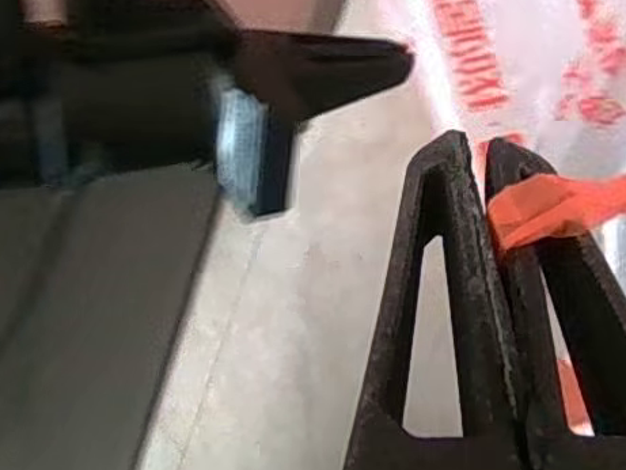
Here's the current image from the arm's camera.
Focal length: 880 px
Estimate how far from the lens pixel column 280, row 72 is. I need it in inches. 14.6 in.
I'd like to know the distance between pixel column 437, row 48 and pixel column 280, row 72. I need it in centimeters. 32.1 cm.
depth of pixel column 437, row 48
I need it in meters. 0.662 m.
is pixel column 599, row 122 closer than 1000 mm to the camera Yes.
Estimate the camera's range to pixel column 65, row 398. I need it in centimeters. 106.8 cm.
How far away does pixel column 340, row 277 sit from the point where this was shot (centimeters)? 86.5 cm.
